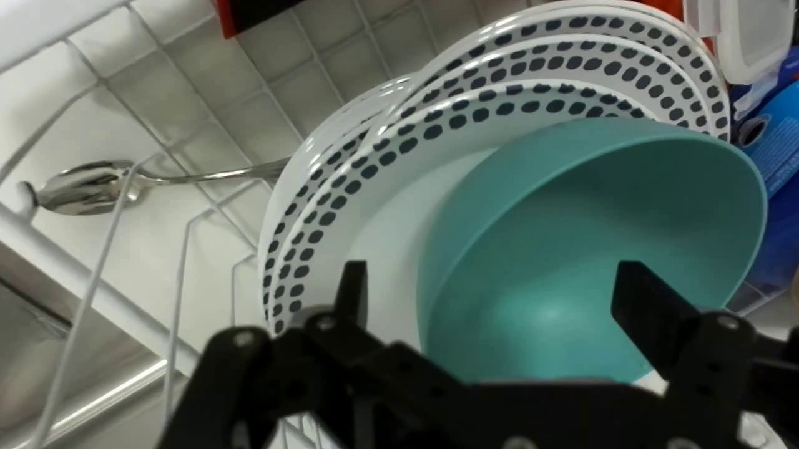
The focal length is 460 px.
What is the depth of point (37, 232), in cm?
18.1
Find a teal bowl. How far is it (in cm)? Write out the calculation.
Pixel: (606, 191)
Opposite edges: (422, 250), (756, 250)
Size in the image = 756 - 422 = 334 px
Actual size ≈ 16.5 cm
Depth = focal length × actual size / size in the image = 460 × 16.5 / 334 = 22.7 cm
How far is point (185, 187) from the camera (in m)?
0.29
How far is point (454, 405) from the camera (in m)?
0.08
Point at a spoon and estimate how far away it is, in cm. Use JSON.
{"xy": [82, 192], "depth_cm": 25.4}
